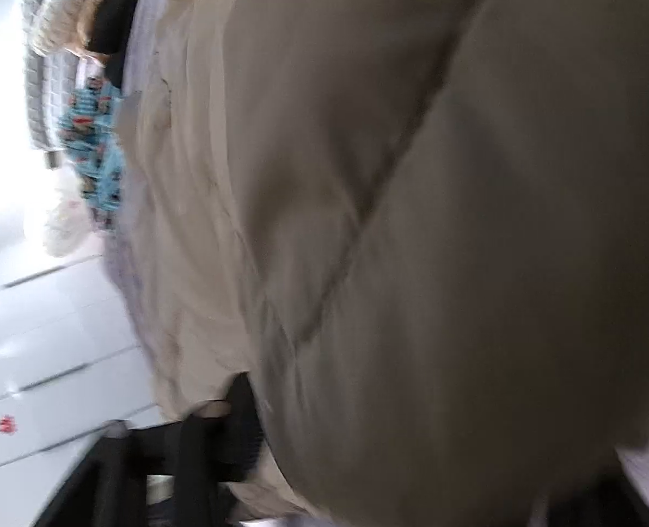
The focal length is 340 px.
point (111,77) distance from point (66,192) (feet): 5
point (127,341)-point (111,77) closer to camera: point (111,77)
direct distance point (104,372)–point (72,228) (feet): 3
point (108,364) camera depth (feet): 5
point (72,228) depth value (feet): 5
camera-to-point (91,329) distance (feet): 5
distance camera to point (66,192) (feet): 5
